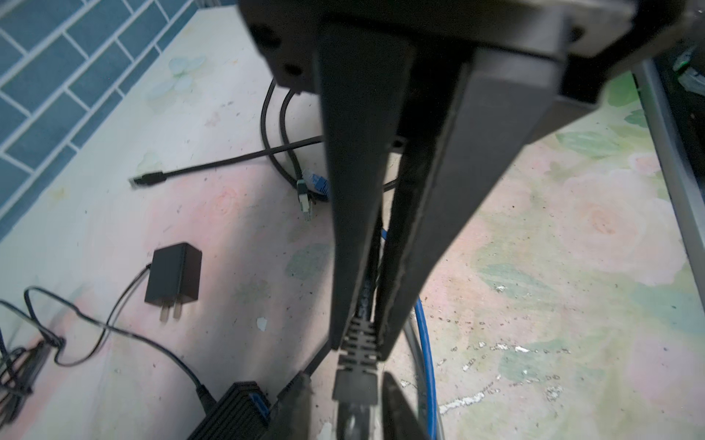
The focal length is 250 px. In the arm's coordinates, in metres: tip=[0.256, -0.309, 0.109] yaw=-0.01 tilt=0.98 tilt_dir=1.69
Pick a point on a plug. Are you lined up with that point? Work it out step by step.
Plug: at (355, 384)
Spot straight below the gripper: (340, 383)
Gap right in the image: about 0.009 m
Gap up in the image: about 0.000 m
Image right, in the arm's axes = (cos(yaw), sin(yaw)) = (cos(-0.01), sin(-0.01)) = (1.000, -0.010)
Image up, in the arm's axes = (-sin(yaw), cos(yaw)) = (0.010, 1.000)
Move = gap right * image right + gap up * image up = 0.009 * (1.000, -0.010) + 0.000 * (0.010, 1.000) = (0.009, 0.000) m
New position = tip + move = (0.256, -0.309) + (0.009, 0.000) = (0.265, -0.309) m
Distance to move = sqrt(0.009^2 + 0.000^2) = 0.009 m
Lined up (within 0.02 m)? 0.009 < 0.02, so yes
